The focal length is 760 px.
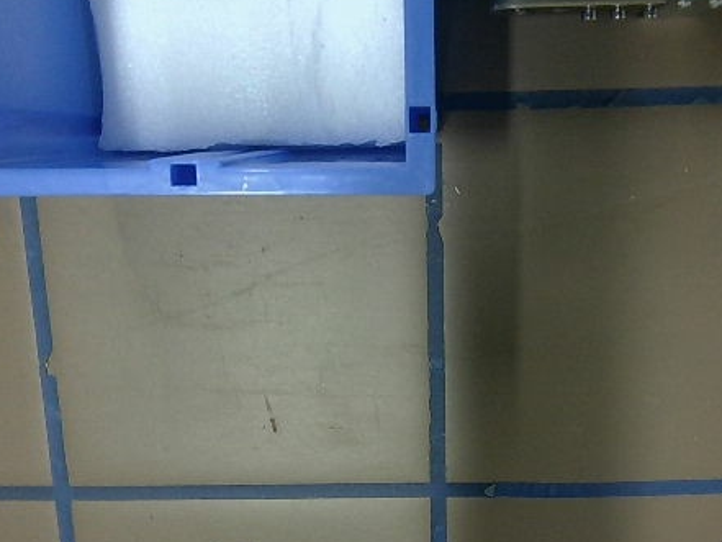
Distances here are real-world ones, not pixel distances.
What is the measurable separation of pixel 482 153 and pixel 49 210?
0.254 metres

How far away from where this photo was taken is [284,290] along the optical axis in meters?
0.456

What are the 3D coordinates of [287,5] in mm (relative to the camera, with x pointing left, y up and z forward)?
(38, 138, 403)

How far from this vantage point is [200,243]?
0.455 metres

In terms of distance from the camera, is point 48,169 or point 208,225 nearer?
point 48,169

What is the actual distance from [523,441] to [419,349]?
8.6 cm

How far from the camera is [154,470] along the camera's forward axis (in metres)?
0.486

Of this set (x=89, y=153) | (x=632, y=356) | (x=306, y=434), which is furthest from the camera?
(x=306, y=434)

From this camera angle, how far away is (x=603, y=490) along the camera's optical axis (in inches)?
18.06

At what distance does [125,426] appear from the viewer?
1.582 feet

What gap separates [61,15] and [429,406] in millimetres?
291

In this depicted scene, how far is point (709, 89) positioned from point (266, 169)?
26.2cm

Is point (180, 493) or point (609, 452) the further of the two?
point (180, 493)

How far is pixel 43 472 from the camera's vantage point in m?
0.493

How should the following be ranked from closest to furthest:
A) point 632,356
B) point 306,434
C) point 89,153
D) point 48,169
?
point 48,169 → point 89,153 → point 632,356 → point 306,434

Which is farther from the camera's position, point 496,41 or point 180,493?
point 180,493

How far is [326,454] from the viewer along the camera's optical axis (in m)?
0.473

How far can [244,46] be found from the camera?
0.409 meters

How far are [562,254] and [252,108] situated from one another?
0.631ft

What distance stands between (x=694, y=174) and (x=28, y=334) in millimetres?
406

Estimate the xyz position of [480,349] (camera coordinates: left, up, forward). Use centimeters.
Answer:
(-7.2, -4.7, 45.0)

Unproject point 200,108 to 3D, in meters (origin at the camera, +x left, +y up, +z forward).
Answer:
(0.085, 0.087, 0.417)

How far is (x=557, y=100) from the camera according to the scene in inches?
16.50
